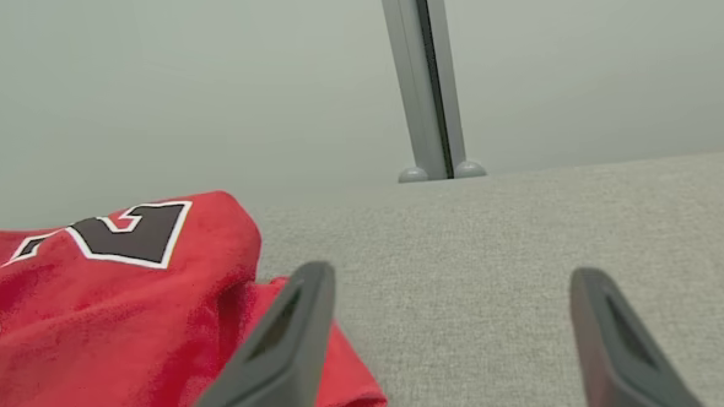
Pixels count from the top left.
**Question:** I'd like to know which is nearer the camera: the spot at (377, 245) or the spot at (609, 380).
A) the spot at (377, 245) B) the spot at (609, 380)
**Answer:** B

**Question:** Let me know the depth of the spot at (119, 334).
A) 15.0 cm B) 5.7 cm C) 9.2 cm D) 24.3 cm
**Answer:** D

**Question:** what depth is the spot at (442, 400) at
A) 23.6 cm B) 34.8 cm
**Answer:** A

